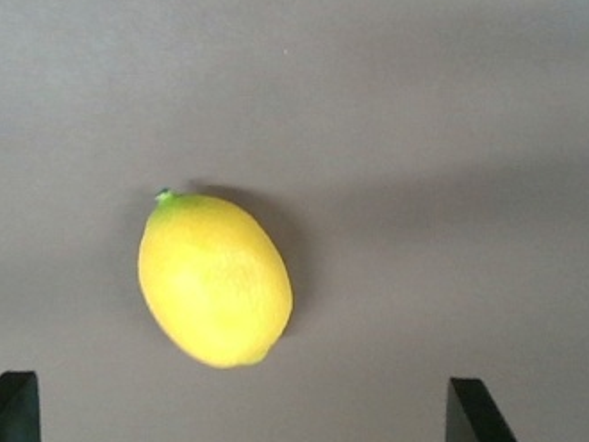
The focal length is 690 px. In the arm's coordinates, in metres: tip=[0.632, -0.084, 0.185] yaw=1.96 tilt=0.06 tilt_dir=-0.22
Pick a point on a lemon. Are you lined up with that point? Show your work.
Lemon: at (213, 271)
Where the gripper would land: (278, 229)
Gap right in the image ≈ -0.026 m
Gap up in the image ≈ -0.009 m
Image right, in the arm's axes = (cos(yaw), sin(yaw)) = (cos(1.96), sin(1.96)) = (-0.379, 0.925)
Image up, in the arm's axes = (-sin(yaw), cos(yaw)) = (-0.925, -0.379)
Move = gap right · image right + gap up · image up = -0.026 · (-0.379, 0.925) + (-0.009) · (-0.925, -0.379) = (0.018, -0.021) m
Goal = tip + move = (0.632, -0.084) + (0.018, -0.021) = (0.650, -0.105) m
Length of the move = √(0.018² + (-0.021)²) = 0.028 m
Lined up (within 0.02 m)? 0.028 ≥ 0.02, so no
